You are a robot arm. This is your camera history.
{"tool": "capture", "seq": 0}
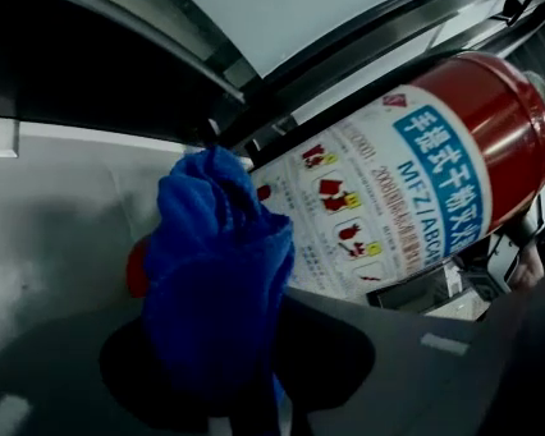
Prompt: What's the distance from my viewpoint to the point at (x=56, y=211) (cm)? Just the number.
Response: 12.8

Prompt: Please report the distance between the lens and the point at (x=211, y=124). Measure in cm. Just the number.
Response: 33.1

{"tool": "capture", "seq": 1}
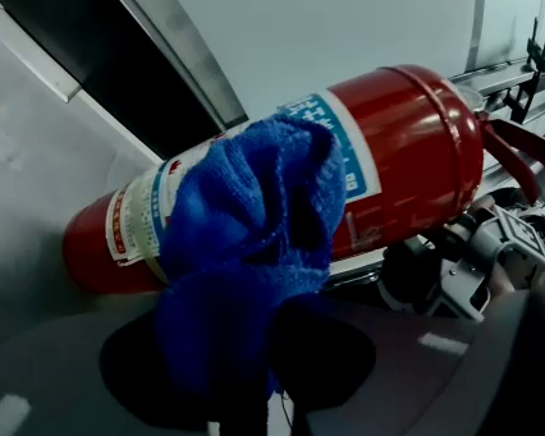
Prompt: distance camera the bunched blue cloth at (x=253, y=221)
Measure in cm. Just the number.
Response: 8.9

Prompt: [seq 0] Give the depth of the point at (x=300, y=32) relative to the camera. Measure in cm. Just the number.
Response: 23.5

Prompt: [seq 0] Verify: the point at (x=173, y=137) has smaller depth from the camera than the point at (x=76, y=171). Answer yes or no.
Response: No.

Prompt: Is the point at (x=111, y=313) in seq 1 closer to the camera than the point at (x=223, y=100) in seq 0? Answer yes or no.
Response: Yes.

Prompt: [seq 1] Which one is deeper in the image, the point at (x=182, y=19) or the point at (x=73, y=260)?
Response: point at (x=182, y=19)

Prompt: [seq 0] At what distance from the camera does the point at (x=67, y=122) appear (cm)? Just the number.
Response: 14.2

